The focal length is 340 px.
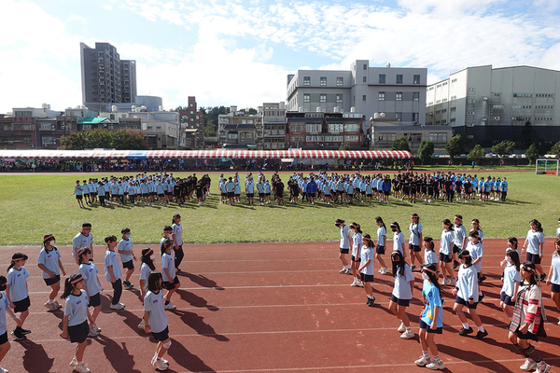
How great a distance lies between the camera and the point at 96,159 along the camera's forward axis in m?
53.2

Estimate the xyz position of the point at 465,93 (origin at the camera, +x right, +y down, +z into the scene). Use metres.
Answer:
(41.24, -20.67, 75.00)

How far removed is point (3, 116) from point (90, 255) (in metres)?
83.0

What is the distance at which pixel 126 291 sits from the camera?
8719mm

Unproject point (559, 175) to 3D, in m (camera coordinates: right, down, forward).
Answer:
(31.00, -1.19, 37.38)

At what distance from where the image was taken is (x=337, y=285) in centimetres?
895

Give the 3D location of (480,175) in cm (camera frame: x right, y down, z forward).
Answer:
(2304, -124, 3878)

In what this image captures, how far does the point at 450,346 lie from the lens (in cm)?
617

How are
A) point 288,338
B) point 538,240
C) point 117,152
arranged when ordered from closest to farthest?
point 288,338, point 538,240, point 117,152

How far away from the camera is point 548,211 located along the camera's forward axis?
748 inches

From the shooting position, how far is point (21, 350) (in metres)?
6.15

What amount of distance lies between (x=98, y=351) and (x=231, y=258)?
5362mm

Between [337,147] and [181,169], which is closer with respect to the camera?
[181,169]

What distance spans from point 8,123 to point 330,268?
271 ft

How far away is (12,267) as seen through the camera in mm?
6484

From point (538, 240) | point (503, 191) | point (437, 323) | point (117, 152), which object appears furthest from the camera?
point (117, 152)

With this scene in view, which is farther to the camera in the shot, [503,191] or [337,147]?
[337,147]

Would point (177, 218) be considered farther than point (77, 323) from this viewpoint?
Yes

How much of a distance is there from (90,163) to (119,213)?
1522 inches

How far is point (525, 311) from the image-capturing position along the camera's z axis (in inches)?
208

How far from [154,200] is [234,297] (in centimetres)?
1653

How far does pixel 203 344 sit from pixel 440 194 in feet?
76.5

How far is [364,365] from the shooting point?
570 cm
